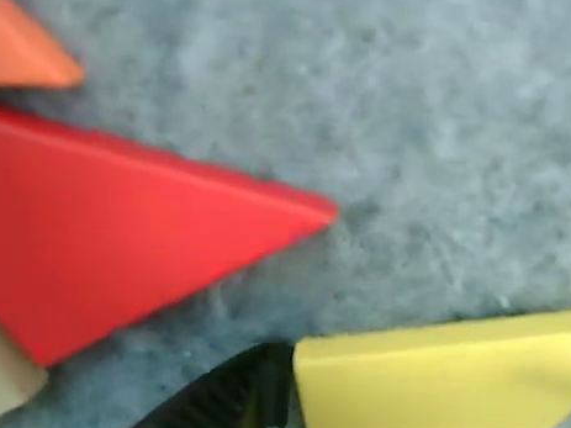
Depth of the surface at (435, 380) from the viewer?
10.3 cm
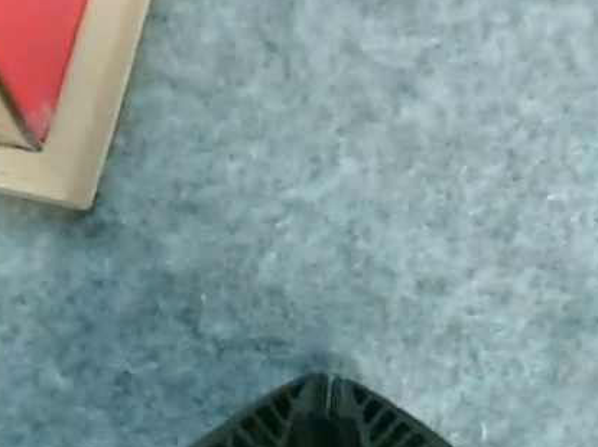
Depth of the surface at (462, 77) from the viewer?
14.4 cm
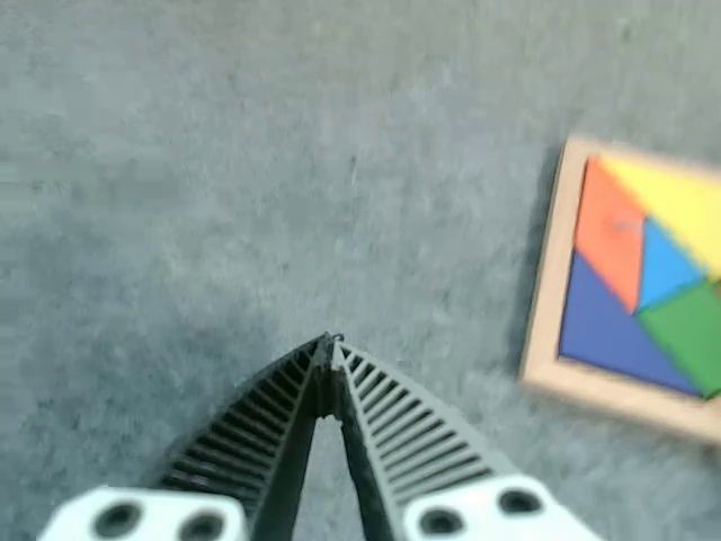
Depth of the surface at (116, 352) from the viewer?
18.8 cm
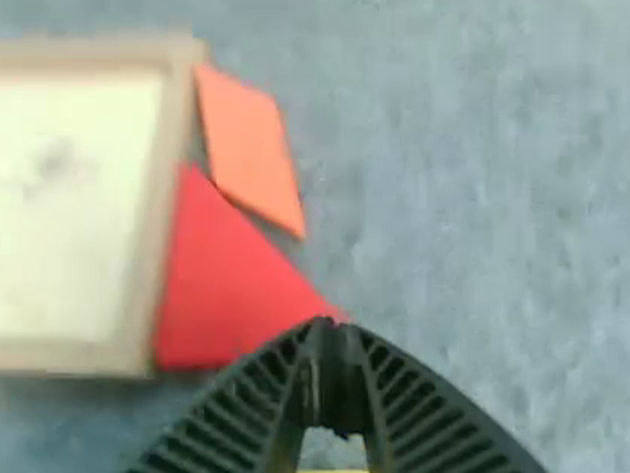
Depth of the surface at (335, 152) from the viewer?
23.3 cm
